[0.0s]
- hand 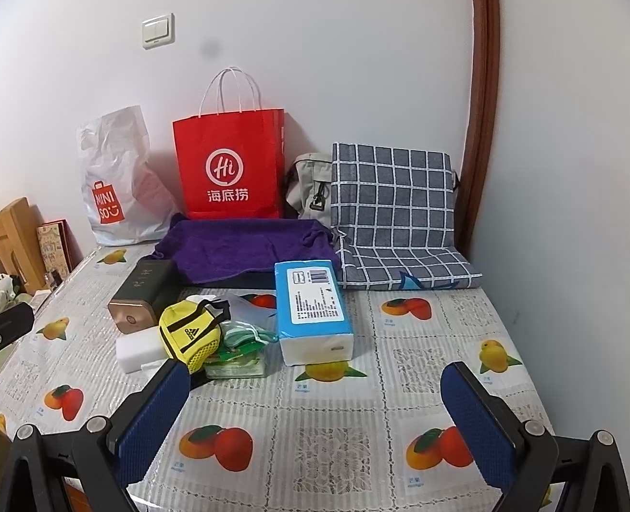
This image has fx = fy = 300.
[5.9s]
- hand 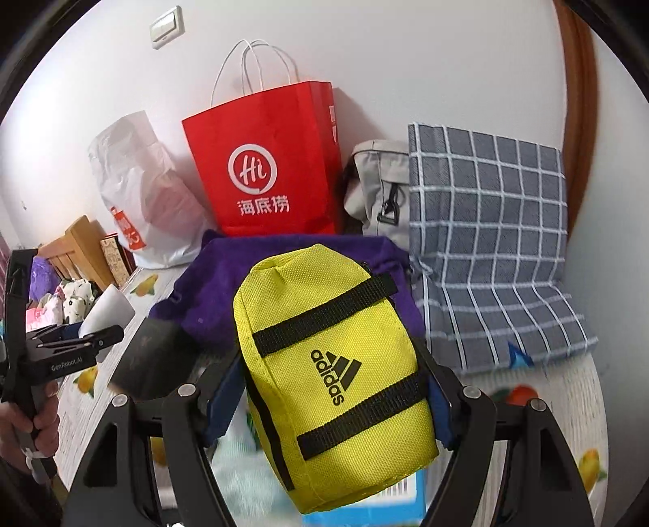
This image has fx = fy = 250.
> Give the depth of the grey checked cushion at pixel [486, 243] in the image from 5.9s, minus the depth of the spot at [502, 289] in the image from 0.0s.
-31.3 cm.
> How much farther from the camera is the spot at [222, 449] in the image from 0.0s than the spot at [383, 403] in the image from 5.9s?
16.8 cm.
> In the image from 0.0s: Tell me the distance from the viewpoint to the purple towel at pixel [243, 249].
59.6 cm.
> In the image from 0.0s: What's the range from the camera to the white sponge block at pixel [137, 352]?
32.0 cm.
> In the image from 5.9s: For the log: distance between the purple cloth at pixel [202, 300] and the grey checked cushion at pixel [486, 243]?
42.7 cm.
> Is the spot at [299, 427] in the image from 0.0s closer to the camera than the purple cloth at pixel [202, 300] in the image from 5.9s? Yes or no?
Yes.
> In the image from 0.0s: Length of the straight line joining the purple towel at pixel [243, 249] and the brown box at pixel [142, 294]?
25.5 cm.
